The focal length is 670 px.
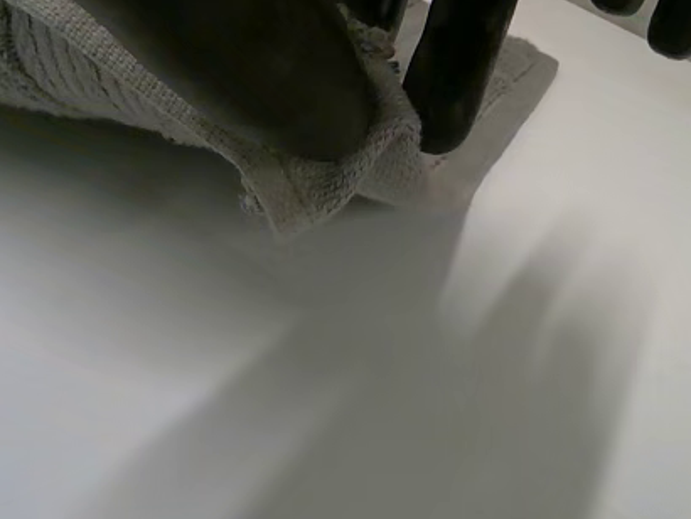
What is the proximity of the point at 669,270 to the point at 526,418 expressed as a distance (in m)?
0.126

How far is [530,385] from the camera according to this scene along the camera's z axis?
242 mm

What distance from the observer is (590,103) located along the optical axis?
433mm

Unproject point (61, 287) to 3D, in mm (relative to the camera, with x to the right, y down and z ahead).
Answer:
(-93, 9, 231)

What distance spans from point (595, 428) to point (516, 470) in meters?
0.039

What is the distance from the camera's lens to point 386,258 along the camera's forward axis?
27.5 cm

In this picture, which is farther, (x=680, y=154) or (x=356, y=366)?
(x=680, y=154)

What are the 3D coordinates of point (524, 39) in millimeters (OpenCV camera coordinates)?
(135, -166, 479)

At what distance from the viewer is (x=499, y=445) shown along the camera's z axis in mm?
222

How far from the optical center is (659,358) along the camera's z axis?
263 mm

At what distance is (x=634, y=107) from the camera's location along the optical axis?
449 millimetres

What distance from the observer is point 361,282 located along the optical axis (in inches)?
10.31

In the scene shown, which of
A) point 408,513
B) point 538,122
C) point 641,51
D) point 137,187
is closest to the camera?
point 408,513

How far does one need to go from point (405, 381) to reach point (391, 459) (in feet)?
0.098

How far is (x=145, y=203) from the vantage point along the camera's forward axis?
27.1 cm

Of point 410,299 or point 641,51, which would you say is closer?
point 410,299

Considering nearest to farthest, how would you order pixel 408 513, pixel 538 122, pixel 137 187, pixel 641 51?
1. pixel 408 513
2. pixel 137 187
3. pixel 538 122
4. pixel 641 51

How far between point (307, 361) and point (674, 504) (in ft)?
0.433

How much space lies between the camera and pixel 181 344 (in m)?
0.226

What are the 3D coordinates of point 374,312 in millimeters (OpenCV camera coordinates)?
(12, 20, 252)

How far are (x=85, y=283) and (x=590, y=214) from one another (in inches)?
9.15

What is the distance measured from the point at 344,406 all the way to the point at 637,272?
0.531ft
